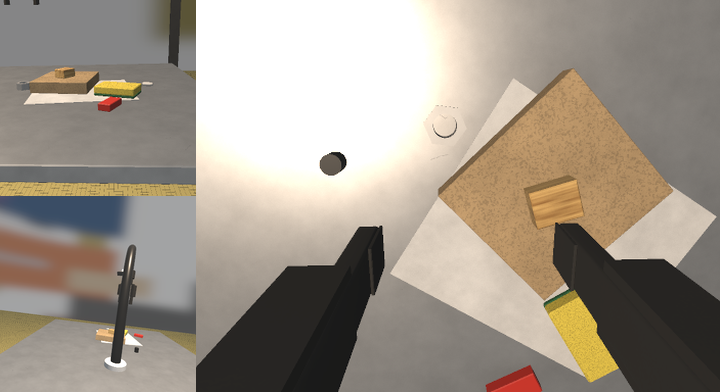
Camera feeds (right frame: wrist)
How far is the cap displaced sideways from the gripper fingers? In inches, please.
left: 4.9 inches

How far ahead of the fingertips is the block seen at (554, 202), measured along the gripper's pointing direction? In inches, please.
7.4 inches

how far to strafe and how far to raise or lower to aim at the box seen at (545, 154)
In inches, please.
right: 3.6 inches and up: 0.2 inches

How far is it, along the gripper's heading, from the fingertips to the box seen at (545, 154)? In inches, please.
8.5 inches

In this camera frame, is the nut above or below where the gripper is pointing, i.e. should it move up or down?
up

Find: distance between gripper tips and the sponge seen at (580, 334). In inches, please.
13.3 inches

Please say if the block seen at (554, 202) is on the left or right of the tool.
right

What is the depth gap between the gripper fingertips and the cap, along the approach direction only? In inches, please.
8.8 inches

